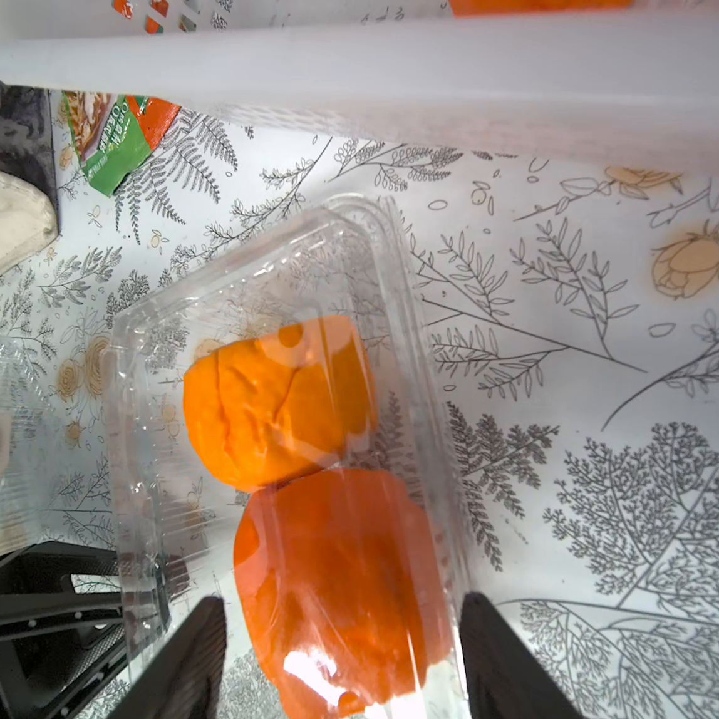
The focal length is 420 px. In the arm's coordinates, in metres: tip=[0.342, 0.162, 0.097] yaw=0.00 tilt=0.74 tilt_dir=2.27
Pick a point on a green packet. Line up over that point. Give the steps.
Green packet: at (116, 126)
Going straight down, the gripper lands at: (385, 581)
Gap right in the image ≈ -0.211 m
Gap up in the image ≈ 0.219 m
Image right, in the arm's axes = (cos(yaw), sin(yaw)) = (cos(0.00), sin(0.00)) = (1.000, 0.000)
Image up, in the arm's axes = (-sin(yaw), cos(yaw)) = (0.000, 1.000)
Move = gap right * image right + gap up * image up = -0.211 * (1.000, 0.000) + 0.219 * (0.000, 1.000) = (-0.211, 0.219) m
Target = tip + move = (0.342, 0.162) + (-0.211, 0.219) = (0.131, 0.381) m
Length of the move = sqrt((-0.211)^2 + 0.219^2) = 0.304 m
Lined up before moving (within 0.02 m)? 0.304 >= 0.02, so no
